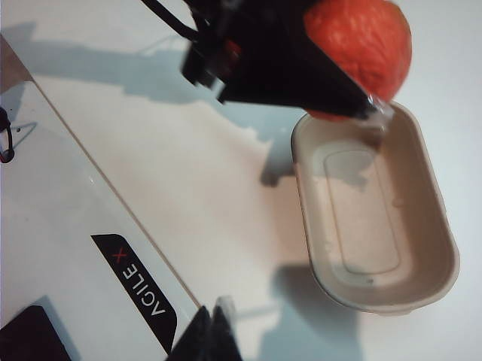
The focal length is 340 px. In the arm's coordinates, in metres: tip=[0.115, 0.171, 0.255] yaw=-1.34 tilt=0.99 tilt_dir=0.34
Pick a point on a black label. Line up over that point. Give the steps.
Black label: at (144, 286)
Spot straight below the gripper: (279, 329)
Gap right in the image ≈ -0.134 m
Gap up in the image ≈ 0.037 m
Image right, in the arm's axes = (cos(yaw), sin(yaw)) = (cos(-1.34), sin(-1.34)) = (0.229, -0.973)
Image up, in the arm's axes = (-sin(yaw), cos(yaw)) = (0.973, 0.229)
Move = gap right × image right + gap up × image up = -0.134 × (0.229, -0.973) + 0.037 × (0.973, 0.229) = (0.005, 0.139) m
Target = tip + move = (0.115, 0.171) + (0.005, 0.139) = (0.120, 0.310) m
Length of the move = √(0.005² + 0.139²) = 0.139 m
Lined up before the move (within 0.02 m)? 0.139 ≥ 0.02, so no
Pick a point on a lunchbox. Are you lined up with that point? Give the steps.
Lunchbox: at (446, 226)
Spot straight below the gripper: (279, 329)
Gap right in the image ≈ 0.137 m
Gap up in the image ≈ 0.077 m
Image right, in the arm's axes = (cos(yaw), sin(yaw)) = (cos(-1.34), sin(-1.34)) = (0.229, -0.973)
Image up, in the arm's axes = (-sin(yaw), cos(yaw)) = (0.973, 0.229)
Move = gap right × image right + gap up × image up = 0.137 × (0.229, -0.973) + 0.077 × (0.973, 0.229) = (0.106, -0.116) m
Target = tip + move = (0.115, 0.171) + (0.106, -0.116) = (0.221, 0.055) m
Length of the move = √(0.106² + (-0.116)²) = 0.157 m
Lined up (within 0.02 m)? 0.157 ≥ 0.02, so no
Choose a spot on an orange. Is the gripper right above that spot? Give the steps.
Orange: at (361, 41)
Spot straight below the gripper: (279, 329)
Gap right in the image ≈ 0.060 m
Gap up in the image ≈ 0.135 m
Image right, in the arm's axes = (cos(yaw), sin(yaw)) = (cos(-1.34), sin(-1.34)) = (0.229, -0.973)
Image up, in the arm's axes = (-sin(yaw), cos(yaw)) = (0.973, 0.229)
Move = gap right × image right + gap up × image up = 0.060 × (0.229, -0.973) + 0.135 × (0.973, 0.229) = (0.145, -0.027) m
Target = tip + move = (0.115, 0.171) + (0.145, -0.027) = (0.260, 0.144) m
Length of the move = √(0.145² + (-0.027)²) = 0.147 m
Lined up (within 0.02 m)? 0.147 ≥ 0.02, so no
